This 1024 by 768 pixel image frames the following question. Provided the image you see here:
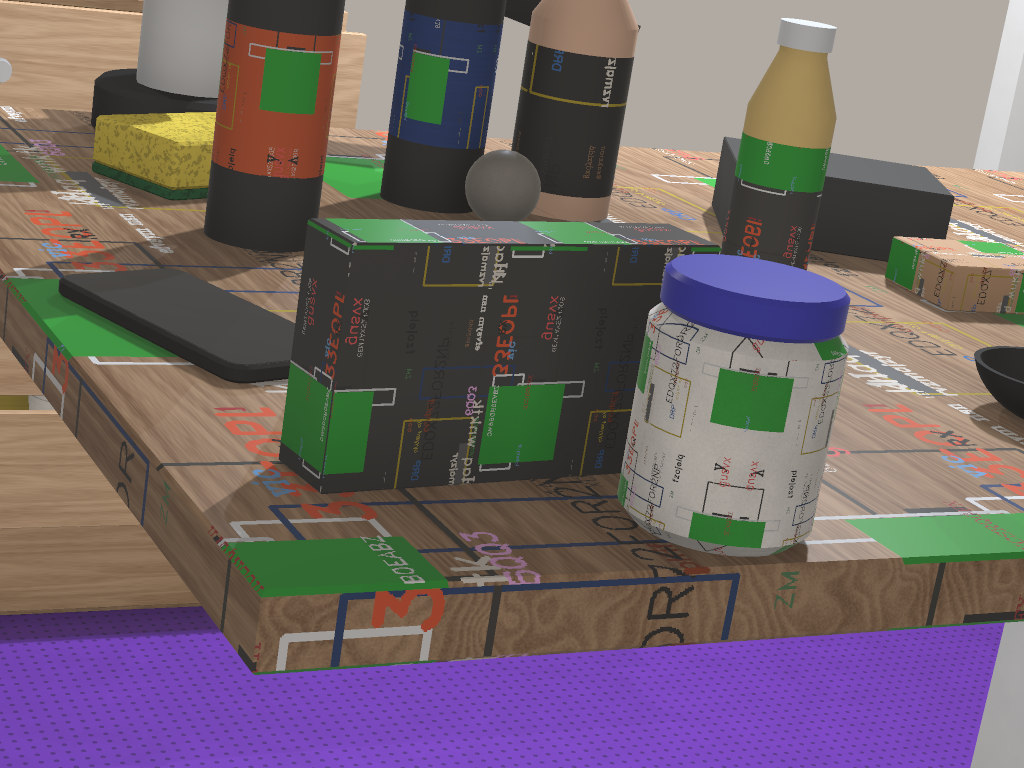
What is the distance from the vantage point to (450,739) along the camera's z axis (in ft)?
7.797

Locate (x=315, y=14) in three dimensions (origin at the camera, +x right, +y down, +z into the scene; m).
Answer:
(-0.100, -0.189, 1.025)

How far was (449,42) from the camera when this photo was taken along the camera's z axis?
118.4 centimetres

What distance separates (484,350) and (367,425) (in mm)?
53

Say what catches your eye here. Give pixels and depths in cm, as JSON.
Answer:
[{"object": "ball", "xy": [502, 186], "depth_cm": 117.8}, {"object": "bottle", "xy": [784, 150], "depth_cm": 106.5}]

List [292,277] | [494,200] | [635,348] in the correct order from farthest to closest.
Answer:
[494,200] > [292,277] > [635,348]

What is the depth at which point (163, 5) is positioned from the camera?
126.2 centimetres

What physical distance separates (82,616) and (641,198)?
1.414 metres

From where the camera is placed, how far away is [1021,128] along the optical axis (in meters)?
3.092

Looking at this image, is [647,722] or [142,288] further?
[647,722]

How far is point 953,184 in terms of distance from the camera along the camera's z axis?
5.303 feet

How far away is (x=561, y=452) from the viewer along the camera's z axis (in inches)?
30.43

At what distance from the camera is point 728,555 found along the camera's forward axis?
28.46 inches

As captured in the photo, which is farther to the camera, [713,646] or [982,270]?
[713,646]

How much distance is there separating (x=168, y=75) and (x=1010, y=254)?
0.535 meters

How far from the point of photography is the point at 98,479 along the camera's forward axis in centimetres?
238.8

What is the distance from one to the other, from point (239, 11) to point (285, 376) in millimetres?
267

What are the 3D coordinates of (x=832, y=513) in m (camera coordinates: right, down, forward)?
(0.125, 0.051, 0.786)
